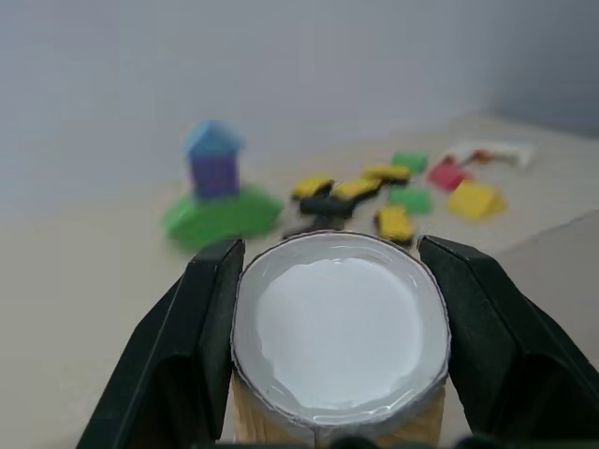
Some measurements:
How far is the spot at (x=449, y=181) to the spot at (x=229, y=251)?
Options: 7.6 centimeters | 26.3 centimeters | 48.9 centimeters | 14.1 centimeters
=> 48.9 centimeters
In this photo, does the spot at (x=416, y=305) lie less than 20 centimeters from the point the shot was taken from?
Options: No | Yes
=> Yes
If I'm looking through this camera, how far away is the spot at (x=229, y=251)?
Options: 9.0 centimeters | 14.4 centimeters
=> 9.0 centimeters
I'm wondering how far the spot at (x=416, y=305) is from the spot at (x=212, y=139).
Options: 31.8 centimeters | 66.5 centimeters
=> 31.8 centimeters
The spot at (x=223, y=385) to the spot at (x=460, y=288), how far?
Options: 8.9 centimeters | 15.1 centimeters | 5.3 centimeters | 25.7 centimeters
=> 5.3 centimeters
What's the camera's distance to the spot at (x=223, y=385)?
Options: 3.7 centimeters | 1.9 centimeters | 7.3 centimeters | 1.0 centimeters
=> 7.3 centimeters
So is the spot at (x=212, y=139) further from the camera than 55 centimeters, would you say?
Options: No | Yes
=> No
